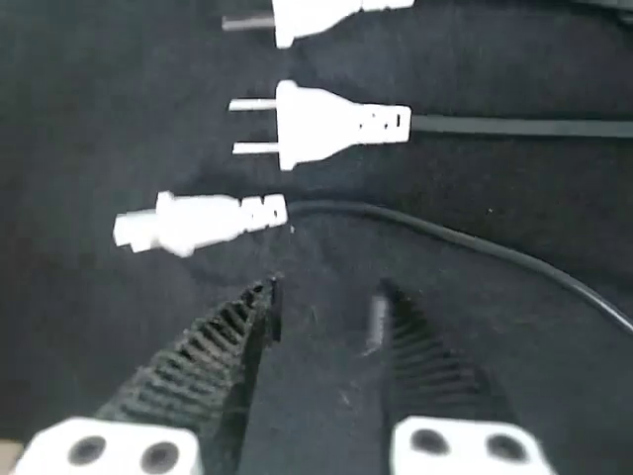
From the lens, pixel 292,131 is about 13.5 cm away.
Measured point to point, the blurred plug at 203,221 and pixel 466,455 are 10.3 cm apart.
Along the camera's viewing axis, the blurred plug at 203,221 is 14.4 cm out.
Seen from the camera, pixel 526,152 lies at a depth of 13.6 cm.
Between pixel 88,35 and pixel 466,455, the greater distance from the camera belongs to pixel 88,35.
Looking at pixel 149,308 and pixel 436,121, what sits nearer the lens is pixel 436,121.
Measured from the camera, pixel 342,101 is 13.4 cm away.
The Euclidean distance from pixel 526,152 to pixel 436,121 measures 2.9 cm.
